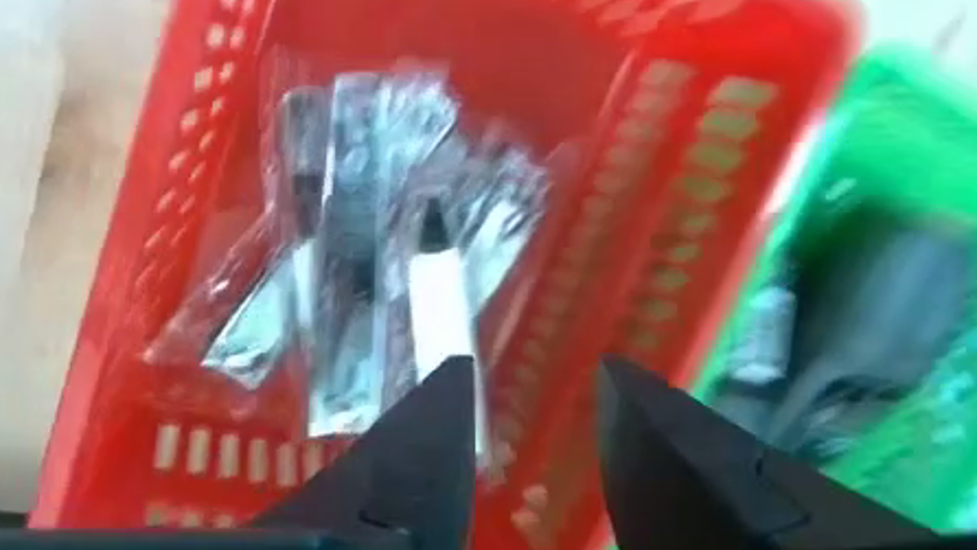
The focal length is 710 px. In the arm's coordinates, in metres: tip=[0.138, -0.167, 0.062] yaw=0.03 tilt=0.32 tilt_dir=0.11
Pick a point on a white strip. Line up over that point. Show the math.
White strip: pixel (432, 312)
Going straight down, the gripper lands at: (442, 266)
Gap right in the picture ≈ -0.003 m
Gap up in the picture ≈ -0.011 m
Picture right, in the arm's axes = (cos(yaw), sin(yaw)) = (cos(0.03), sin(0.03)) = (1.000, 0.030)
Picture up, in the arm's axes = (-sin(yaw), cos(yaw)) = (-0.030, 1.000)
Move = gap right * picture right + gap up * picture up = -0.003 * (1.000, 0.030) + (-0.011) * (-0.030, 1.000) = (-0.003, -0.011) m
Goal = tip + move = (0.138, -0.167) + (-0.003, -0.011) = (0.135, -0.178) m
Length of the move = sqrt((-0.003)^2 + (-0.011)^2) = 0.011 m
Already lined up (within 0.02 m)? 0.011 < 0.02, so yes
